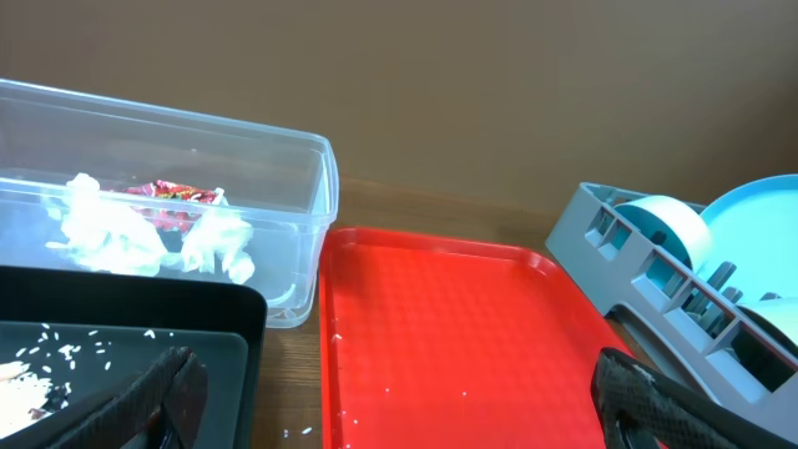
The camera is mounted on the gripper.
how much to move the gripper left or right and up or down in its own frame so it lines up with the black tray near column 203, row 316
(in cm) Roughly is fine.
Left: 15 cm, down: 12 cm

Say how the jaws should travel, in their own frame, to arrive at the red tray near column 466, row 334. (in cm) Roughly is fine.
Right: 6 cm, down: 18 cm, forward: 22 cm

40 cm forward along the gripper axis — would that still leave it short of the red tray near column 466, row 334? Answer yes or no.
No

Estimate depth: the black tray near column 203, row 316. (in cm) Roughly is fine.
About 30 cm

